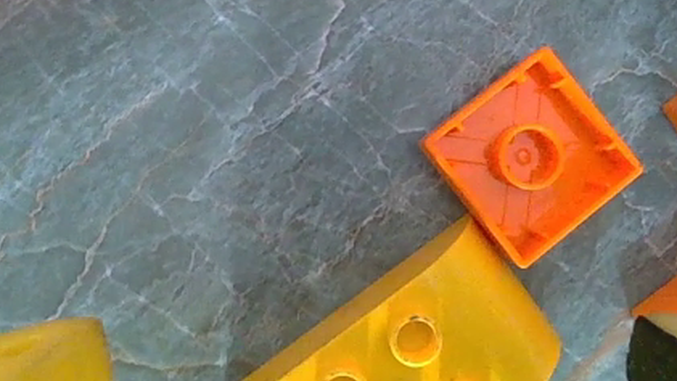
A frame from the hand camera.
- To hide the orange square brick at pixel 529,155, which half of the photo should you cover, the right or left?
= right
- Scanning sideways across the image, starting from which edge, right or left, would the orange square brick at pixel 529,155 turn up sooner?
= right
